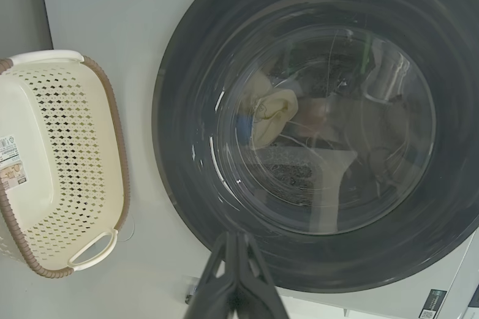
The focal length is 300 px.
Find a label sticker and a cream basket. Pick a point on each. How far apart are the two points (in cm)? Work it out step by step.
Label sticker: at (4, 145), depth ≈ 44.9 cm
Cream basket: at (21, 119), depth ≈ 46.0 cm
Gap across the image ≈ 4.6 cm
Depth gap = 46.0 - 44.9 = 1.1 cm
Straight-line distance = √(gap across the image² + depth gap²) = √(4.6² + 1.1²) = 4.7 cm
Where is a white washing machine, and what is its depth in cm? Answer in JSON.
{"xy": [374, 122], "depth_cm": 42.4}
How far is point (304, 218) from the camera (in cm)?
49.6
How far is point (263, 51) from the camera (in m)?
0.403
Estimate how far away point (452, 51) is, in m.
0.325
